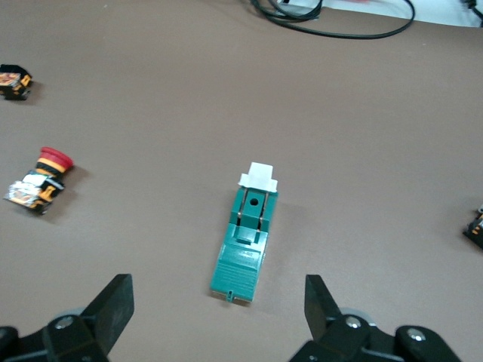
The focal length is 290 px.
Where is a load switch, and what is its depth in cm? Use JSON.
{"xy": [247, 235], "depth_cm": 29.7}
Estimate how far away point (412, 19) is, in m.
0.499
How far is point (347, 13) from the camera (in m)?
0.515
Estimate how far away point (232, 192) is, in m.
0.357
